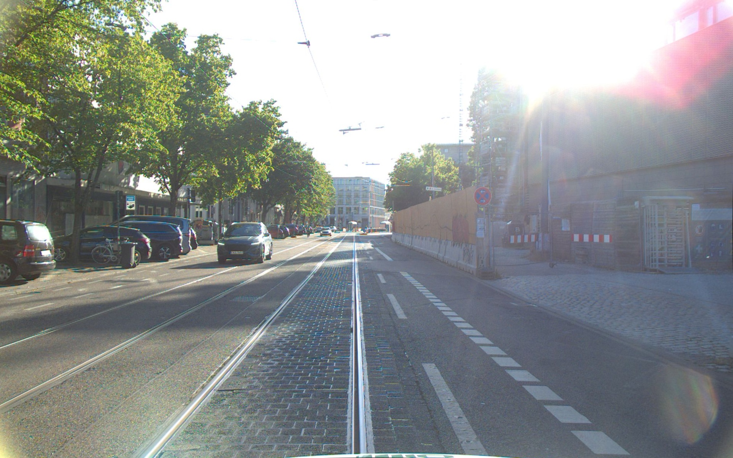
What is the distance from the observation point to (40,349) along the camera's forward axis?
729 cm

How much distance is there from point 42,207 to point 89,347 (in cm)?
2542

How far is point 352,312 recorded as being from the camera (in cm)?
1095

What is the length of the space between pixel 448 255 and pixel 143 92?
14534 millimetres

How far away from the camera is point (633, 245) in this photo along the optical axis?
21.6m

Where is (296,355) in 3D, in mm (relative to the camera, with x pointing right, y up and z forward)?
(-889, -1439, 7175)

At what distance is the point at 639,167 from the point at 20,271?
3821 centimetres

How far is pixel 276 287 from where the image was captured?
15.3m

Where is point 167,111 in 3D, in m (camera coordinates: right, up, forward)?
(-8.85, 4.67, 26.52)

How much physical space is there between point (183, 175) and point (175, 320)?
26.3 meters

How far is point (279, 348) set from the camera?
753 centimetres

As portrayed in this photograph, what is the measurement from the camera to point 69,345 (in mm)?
7594

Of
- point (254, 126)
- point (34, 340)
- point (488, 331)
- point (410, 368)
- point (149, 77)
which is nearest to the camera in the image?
point (410, 368)

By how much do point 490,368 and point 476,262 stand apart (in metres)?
15.2

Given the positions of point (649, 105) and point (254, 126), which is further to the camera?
point (649, 105)

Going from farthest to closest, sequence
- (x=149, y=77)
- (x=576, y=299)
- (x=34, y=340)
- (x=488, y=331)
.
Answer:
1. (x=149, y=77)
2. (x=576, y=299)
3. (x=488, y=331)
4. (x=34, y=340)

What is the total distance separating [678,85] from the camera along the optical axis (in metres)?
38.4

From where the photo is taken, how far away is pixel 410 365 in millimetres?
6797

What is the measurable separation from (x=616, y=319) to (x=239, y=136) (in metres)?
25.1

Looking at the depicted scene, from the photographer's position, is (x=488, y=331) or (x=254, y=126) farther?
(x=254, y=126)

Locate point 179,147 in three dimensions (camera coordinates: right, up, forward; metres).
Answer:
(-10.30, 3.98, 32.85)

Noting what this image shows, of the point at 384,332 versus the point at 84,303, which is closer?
the point at 384,332

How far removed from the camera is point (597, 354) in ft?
25.8
